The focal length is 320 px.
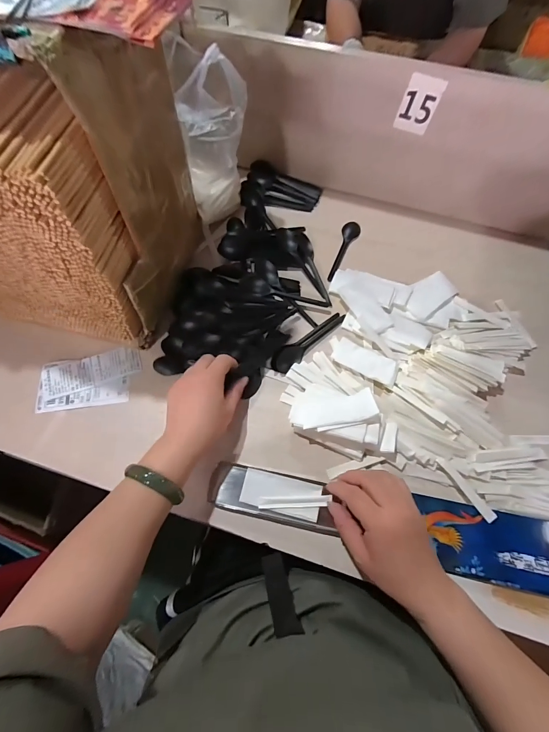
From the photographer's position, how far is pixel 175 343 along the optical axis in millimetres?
474

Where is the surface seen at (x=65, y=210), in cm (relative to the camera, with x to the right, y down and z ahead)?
(-18.5, -13.8, 28.7)

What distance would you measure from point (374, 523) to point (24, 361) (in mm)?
539

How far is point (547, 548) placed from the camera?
380 millimetres

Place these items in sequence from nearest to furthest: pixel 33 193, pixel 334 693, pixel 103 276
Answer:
pixel 334 693
pixel 33 193
pixel 103 276

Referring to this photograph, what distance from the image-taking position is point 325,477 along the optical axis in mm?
418

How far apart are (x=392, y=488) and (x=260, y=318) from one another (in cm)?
29.8

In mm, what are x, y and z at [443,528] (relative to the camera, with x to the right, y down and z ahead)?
(204, 196, 389)

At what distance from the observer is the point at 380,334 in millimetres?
488

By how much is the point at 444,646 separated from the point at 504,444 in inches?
9.87

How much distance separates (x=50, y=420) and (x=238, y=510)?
28.5 cm

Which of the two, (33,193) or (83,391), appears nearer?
(33,193)

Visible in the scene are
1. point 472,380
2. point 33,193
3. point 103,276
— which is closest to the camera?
point 33,193

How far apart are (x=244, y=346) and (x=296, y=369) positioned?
0.278ft

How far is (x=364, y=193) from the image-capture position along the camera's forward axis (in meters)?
0.611

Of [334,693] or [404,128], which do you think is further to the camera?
[404,128]

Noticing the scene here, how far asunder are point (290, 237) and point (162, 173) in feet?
0.723

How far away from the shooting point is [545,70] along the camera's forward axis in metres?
0.745

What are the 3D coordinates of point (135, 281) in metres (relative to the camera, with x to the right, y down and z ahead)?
(-0.169, -0.103, 0.391)

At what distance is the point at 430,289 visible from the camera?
1.725 ft

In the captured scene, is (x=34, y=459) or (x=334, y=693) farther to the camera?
(x=34, y=459)

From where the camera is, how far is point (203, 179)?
50.3 cm

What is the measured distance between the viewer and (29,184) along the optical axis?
270mm
